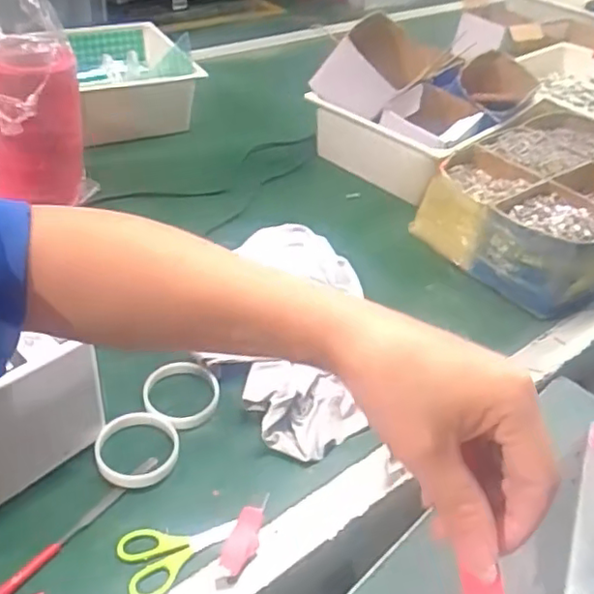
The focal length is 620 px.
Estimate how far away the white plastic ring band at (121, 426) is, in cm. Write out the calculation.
Endpoints: (93, 450), (179, 450)
Real span ≈ 8.9 cm
Span in the image = 179 - 93 = 86 px
Distance = focal length * real span / span in the image = 620 * 8.9 / 86 = 64.2 cm
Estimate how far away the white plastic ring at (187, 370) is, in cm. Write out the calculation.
Endpoints: (142, 395), (219, 395)
Real span ≈ 8.8 cm
Span in the image = 219 - 142 = 77 px
Distance = focal length * real span / span in the image = 620 * 8.8 / 77 = 70.9 cm
